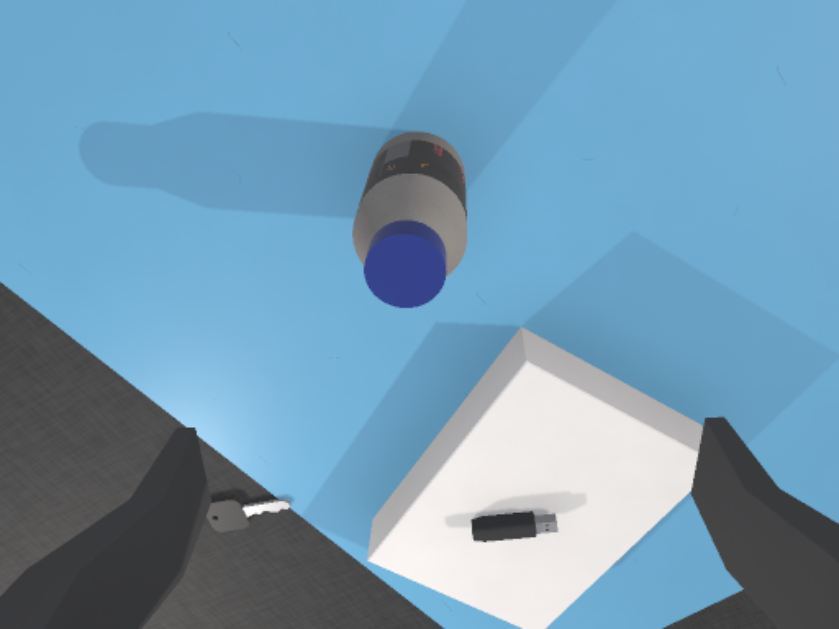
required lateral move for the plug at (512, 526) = right
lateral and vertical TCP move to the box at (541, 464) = right 0.058 meters, down 0.158 meters
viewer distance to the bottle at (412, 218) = 0.268 meters
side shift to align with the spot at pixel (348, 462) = left 0.053 meters
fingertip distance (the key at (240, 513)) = 0.350 meters
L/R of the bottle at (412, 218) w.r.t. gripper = left
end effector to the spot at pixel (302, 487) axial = 0.231 meters
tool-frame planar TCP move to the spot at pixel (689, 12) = right 0.108 meters, up 0.067 meters
